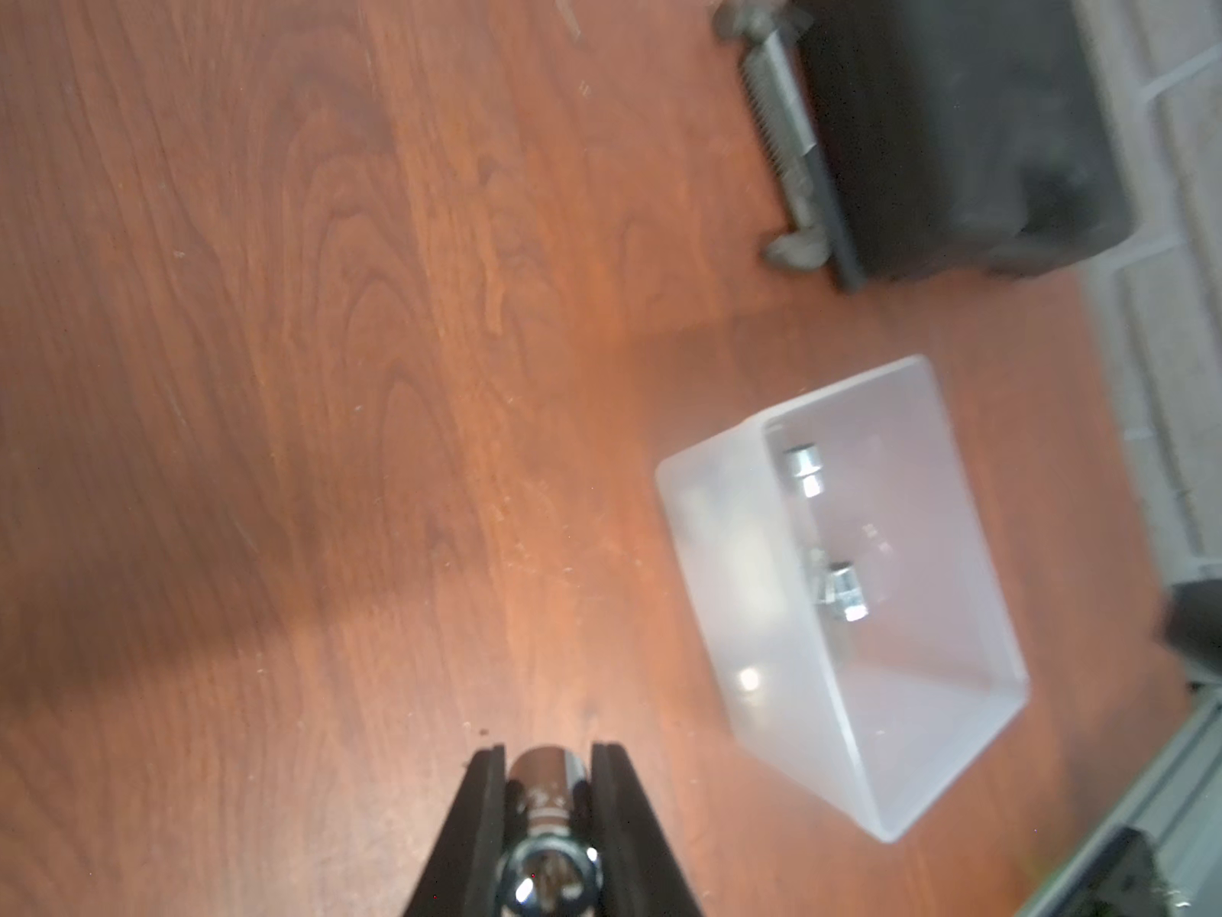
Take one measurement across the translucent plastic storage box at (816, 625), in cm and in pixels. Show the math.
Physical size: about 12.4 cm
Endpoints: (709, 659), (994, 570)
Size in pixels = sqrt((994 - 709)^2 + (659 - 570)^2) = 299 px
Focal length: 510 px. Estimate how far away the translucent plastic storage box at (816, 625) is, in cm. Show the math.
Depth = focal length * physical size / size in pixels = 510 * 12.4 / 299 = 21.2 cm
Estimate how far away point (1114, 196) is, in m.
0.35
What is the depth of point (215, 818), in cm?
15.8
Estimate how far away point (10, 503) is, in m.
0.15
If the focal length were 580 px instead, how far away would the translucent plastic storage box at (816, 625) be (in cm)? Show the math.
Depth = focal length * physical size / size in pixels = 580 * 12.4 / 299 = 24.1 cm
